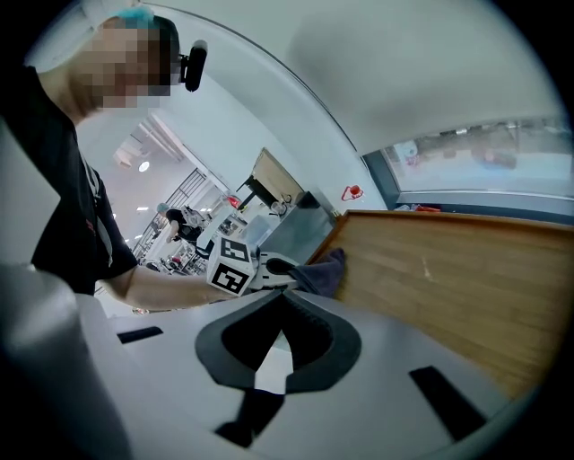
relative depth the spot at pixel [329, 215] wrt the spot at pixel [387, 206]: -4.4 inches
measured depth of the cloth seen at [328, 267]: 11.1 inches
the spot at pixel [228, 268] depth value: 7.8 inches
